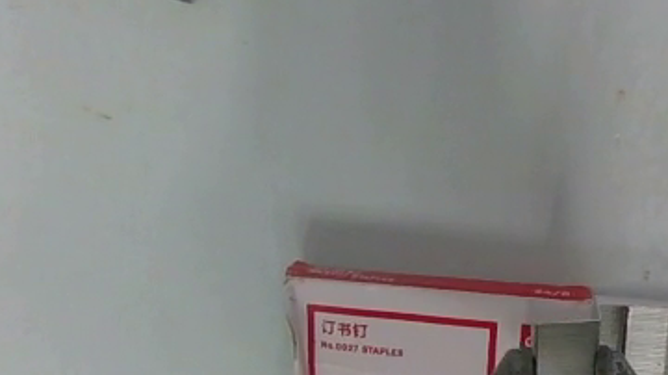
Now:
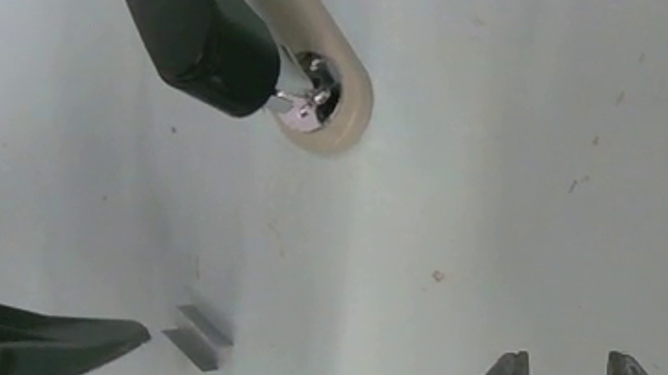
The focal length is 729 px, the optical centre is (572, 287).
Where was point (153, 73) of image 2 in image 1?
out of view
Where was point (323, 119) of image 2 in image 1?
out of view
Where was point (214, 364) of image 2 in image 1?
out of view
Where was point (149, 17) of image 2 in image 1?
out of view
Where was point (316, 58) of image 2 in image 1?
out of view
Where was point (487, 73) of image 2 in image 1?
out of view
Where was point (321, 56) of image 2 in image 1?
out of view
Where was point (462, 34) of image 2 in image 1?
out of view
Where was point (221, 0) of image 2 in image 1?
out of view
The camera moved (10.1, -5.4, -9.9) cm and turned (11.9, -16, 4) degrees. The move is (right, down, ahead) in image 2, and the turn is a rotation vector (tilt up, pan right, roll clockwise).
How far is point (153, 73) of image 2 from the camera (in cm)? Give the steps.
Match in image 1: out of view, so can't triangulate
Estimated depth ≈ 28.5 cm
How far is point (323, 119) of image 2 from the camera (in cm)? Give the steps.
Match in image 1: out of view, so can't triangulate
Estimated depth ≈ 25.3 cm
